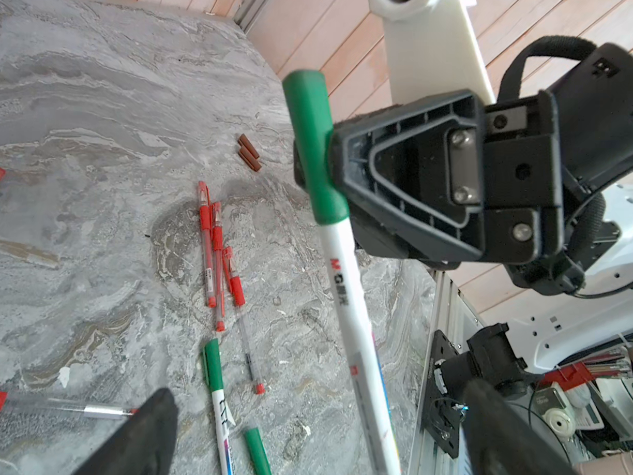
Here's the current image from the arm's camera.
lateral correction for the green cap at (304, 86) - left: 0.3 cm
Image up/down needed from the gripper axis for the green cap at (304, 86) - up
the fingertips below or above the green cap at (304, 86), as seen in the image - below
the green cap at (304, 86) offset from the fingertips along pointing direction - 4.0 cm
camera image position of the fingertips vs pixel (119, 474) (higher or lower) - higher
